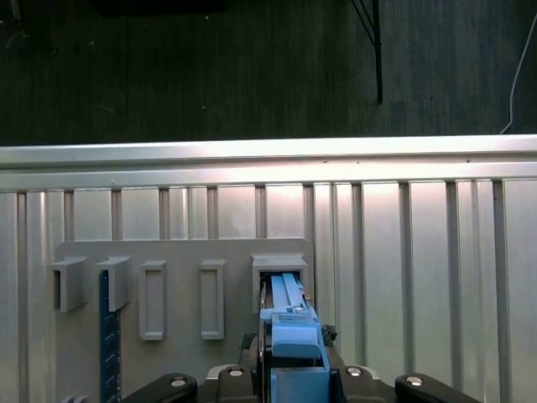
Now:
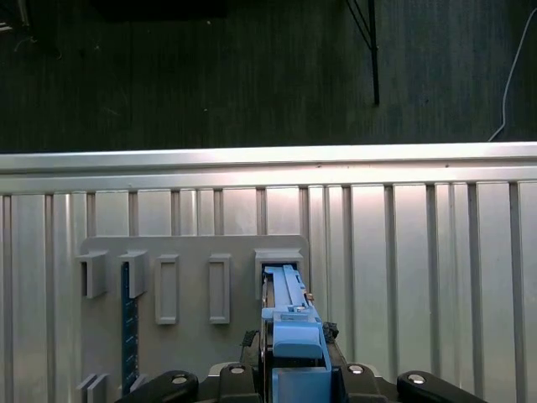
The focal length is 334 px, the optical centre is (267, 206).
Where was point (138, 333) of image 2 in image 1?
[121, 350]
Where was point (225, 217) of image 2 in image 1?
[220, 219]
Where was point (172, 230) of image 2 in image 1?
[160, 233]
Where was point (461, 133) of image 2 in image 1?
[467, 132]
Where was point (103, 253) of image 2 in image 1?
[81, 260]
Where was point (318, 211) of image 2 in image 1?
[324, 211]
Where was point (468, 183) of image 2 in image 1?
[493, 180]
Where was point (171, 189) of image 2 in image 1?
[159, 187]
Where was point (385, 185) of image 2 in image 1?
[400, 182]
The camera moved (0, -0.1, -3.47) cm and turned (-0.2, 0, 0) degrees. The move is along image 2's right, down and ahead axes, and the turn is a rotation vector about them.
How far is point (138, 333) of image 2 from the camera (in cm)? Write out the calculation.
In image 1: (121, 350)
Lens distortion: small
Corrected for the turn = (121, 350) rotated by (0.2, 0, 0) degrees = (121, 349)
Parallax in x = 121 - 138 = -17 px
Pixels from centre = 121 - 267 = -146 px
Depth = (focal length × move right - pixels from centre × move ahead) / parallax = (334 × 0 - (-146) × (-3.47)) / (-17) = (0 - 506.62) / (-17) = -506.62 / (-17) = 29.8 cm
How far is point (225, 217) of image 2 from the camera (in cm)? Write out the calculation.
In image 1: (220, 219)
Lens distortion: small
Corrected for the turn = (220, 219) rotated by (0.2, 0, 0) degrees = (220, 218)
Parallax in x = 220 - 225 = -5 px, too small to triangulate
Estimated depth ≈ 30.7 cm
